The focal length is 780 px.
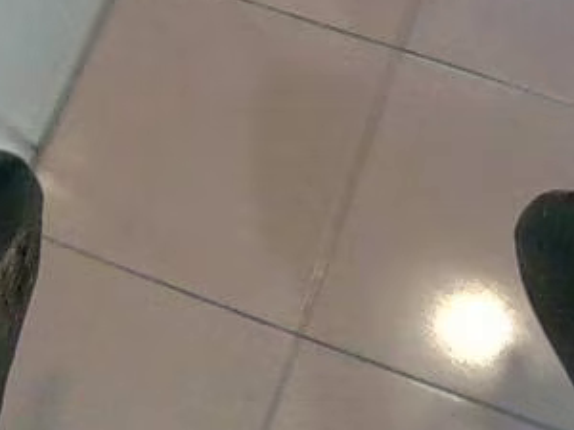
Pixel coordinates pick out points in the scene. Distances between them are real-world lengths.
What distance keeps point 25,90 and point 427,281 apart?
389mm

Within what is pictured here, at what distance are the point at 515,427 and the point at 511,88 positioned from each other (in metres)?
0.308

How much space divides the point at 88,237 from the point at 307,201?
0.675 ft

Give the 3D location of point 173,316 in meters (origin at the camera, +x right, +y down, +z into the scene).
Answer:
(-0.103, 0.091, 0.707)

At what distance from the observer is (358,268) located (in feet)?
2.335

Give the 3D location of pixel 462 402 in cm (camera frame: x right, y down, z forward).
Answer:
(14.9, 16.0, 69.0)

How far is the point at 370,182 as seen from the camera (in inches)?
28.69

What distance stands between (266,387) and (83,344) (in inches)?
6.65

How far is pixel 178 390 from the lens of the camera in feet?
2.281

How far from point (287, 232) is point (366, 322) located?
10.6 centimetres

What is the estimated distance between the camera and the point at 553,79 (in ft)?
2.474

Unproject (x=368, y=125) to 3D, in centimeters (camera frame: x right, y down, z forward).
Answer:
(7.7, -8.6, 74.2)

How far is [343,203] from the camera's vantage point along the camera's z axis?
2.377 feet

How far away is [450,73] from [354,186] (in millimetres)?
148

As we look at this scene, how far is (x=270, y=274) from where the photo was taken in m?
0.713

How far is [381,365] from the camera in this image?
2.287ft

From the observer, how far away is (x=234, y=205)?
72.7cm

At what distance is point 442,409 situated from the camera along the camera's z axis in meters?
0.689
